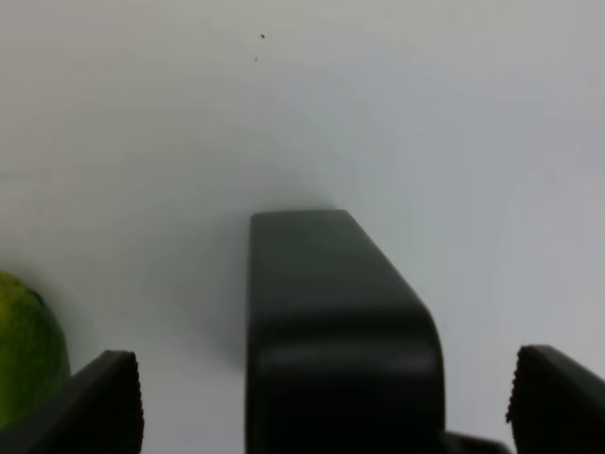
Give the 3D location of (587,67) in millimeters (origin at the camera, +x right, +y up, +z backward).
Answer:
(92, 54, -190)

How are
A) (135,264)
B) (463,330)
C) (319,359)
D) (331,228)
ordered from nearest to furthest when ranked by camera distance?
(319,359)
(331,228)
(135,264)
(463,330)

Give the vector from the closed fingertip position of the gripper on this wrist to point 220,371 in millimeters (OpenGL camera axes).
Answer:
(-35, -21, -85)

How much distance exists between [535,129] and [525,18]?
1.41 inches

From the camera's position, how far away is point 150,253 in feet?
0.62

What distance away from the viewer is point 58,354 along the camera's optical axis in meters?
0.16

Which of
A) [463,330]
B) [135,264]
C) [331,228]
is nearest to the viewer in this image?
[331,228]

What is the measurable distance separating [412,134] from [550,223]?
0.06 meters

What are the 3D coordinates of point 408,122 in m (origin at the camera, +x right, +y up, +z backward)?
(0.033, 0.035, -0.187)

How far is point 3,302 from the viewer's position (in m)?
0.15

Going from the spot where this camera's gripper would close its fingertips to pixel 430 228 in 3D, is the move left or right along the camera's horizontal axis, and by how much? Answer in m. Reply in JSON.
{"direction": "right", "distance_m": 0.040}

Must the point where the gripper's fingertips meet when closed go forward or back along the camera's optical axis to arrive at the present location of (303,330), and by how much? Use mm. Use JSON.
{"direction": "back", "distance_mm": 26}

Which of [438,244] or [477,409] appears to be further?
[477,409]

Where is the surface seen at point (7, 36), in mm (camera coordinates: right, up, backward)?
(-84, 55, -163)

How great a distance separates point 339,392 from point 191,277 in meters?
0.11

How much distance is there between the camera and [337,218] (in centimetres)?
18.1

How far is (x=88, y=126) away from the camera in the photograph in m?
0.17

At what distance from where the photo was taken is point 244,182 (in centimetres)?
18.6

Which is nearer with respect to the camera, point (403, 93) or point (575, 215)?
point (403, 93)

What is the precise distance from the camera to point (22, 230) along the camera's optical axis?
181mm

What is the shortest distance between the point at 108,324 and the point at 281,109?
0.306 feet

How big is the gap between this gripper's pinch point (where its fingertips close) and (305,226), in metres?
0.05

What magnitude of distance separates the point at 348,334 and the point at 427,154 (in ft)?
0.36

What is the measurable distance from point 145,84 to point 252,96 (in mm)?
32

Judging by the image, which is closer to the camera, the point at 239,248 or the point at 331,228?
the point at 331,228

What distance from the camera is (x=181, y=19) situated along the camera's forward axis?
16.7 centimetres

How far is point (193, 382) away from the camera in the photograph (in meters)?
0.21
